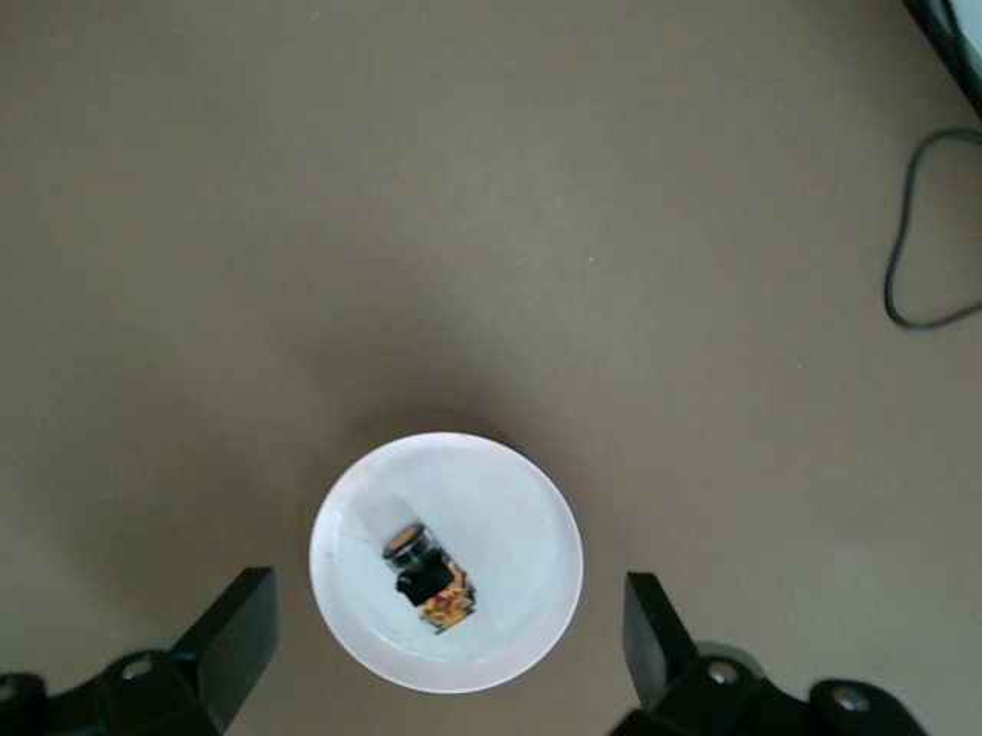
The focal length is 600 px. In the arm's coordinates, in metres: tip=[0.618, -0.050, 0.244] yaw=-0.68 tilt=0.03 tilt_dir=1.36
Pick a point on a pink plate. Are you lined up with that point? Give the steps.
Pink plate: at (507, 514)
Going straight down, the gripper lands at: (481, 425)
Gap right in the picture ≈ 0.018 m
Gap up in the picture ≈ -0.063 m
Picture right, in the arm's axes = (cos(yaw), sin(yaw)) = (cos(-0.68), sin(-0.68)) = (0.778, -0.629)
Picture up, in the arm's axes = (-sin(yaw), cos(yaw)) = (0.629, 0.778)
Move = gap right × picture right + gap up × picture up = 0.018 × (0.778, -0.629) + (-0.063) × (0.629, 0.778) = (-0.026, -0.060) m
New position = tip + move = (0.618, -0.050) + (-0.026, -0.060) = (0.592, -0.110) m
Distance to move = √((-0.026)² + (-0.060)²) = 0.065 m
Lined up (within 0.02 m)? 0.065 ≥ 0.02, so no
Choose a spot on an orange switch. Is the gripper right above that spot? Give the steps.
Orange switch: at (427, 577)
Going straight down, the gripper lands at: (481, 425)
Gap right in the picture ≈ -0.037 m
Gap up in the picture ≈ -0.096 m
Picture right, in the arm's axes = (cos(yaw), sin(yaw)) = (cos(-0.68), sin(-0.68)) = (0.778, -0.629)
Picture up, in the arm's axes = (-sin(yaw), cos(yaw)) = (0.629, 0.778)
Move = gap right × picture right + gap up × picture up = -0.037 × (0.778, -0.629) + (-0.096) × (0.629, 0.778) = (-0.089, -0.051) m
New position = tip + move = (0.618, -0.050) + (-0.089, -0.051) = (0.529, -0.101) m
Distance to move = √((-0.089)² + (-0.051)²) = 0.103 m
Lined up (within 0.02 m)? 0.103 ≥ 0.02, so no
